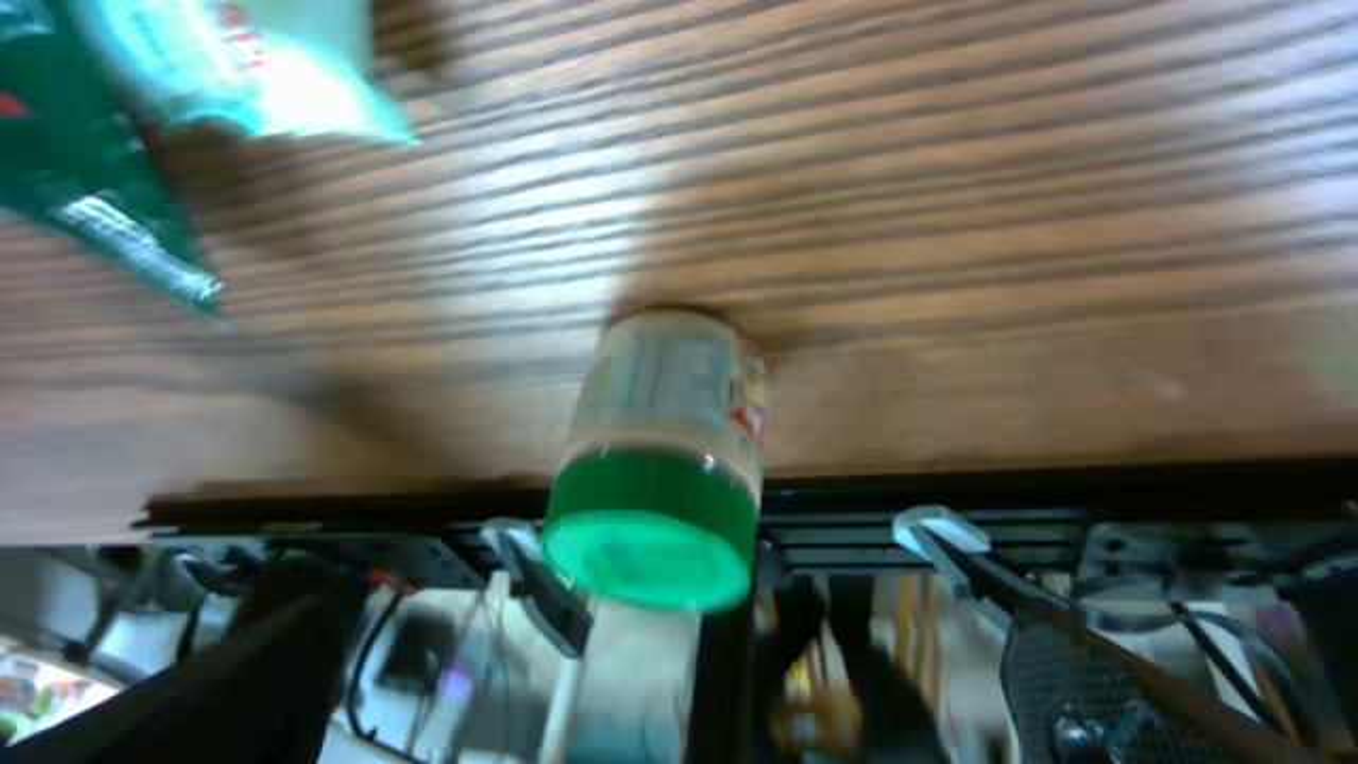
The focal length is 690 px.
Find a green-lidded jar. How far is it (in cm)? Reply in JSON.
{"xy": [652, 508], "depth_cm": 19.4}
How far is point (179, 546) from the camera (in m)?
0.43
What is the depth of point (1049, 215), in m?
0.19
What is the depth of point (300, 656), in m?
0.09
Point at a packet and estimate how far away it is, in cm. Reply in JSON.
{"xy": [81, 187], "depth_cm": 20.6}
